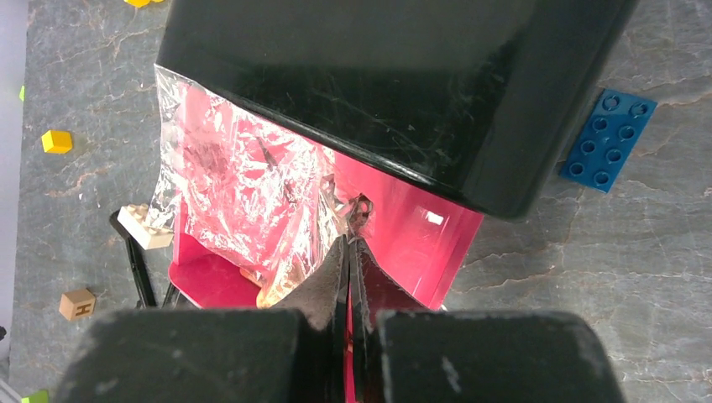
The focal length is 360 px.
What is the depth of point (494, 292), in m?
0.28
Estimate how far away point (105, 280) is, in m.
0.51
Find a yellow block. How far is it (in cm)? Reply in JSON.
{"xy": [55, 138], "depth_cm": 52.2}
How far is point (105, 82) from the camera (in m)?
0.50
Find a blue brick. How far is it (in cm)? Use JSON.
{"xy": [621, 113], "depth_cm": 23.7}
